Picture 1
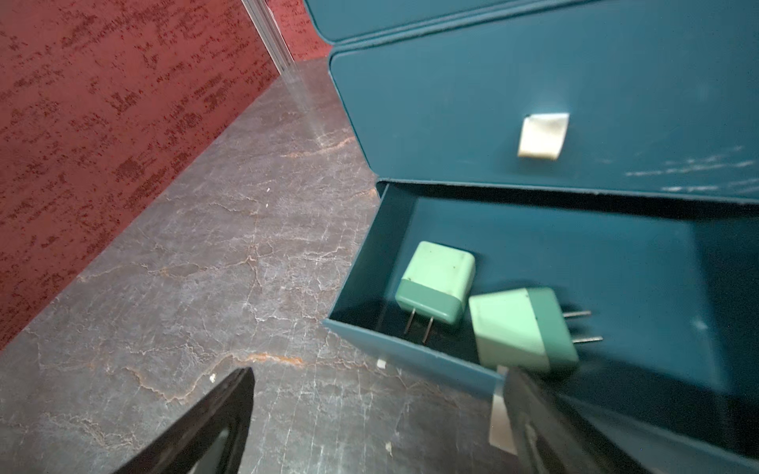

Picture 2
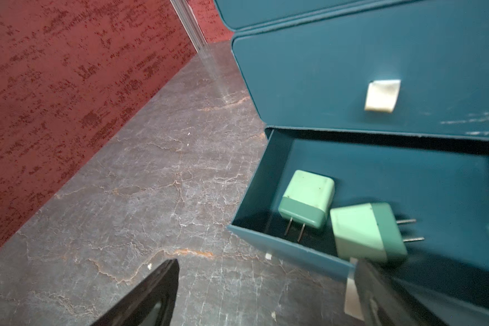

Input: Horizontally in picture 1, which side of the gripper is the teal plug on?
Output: Right.
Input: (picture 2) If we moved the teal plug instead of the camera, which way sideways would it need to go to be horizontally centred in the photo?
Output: Left.
